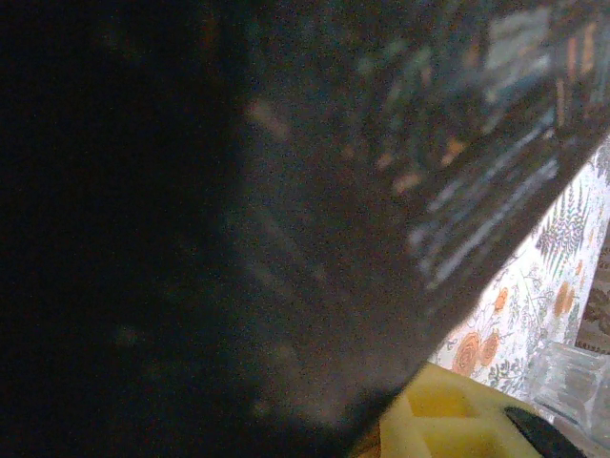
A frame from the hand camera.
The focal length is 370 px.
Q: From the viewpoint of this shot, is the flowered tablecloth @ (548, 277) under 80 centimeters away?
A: Yes
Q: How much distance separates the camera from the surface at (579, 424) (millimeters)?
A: Around 324 millimeters
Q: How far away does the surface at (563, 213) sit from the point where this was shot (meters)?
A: Around 0.342 meters
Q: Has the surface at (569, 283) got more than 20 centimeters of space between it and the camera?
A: Yes
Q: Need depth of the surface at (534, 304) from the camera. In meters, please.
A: Around 0.335 meters
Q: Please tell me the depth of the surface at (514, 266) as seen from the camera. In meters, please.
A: Around 0.280 meters
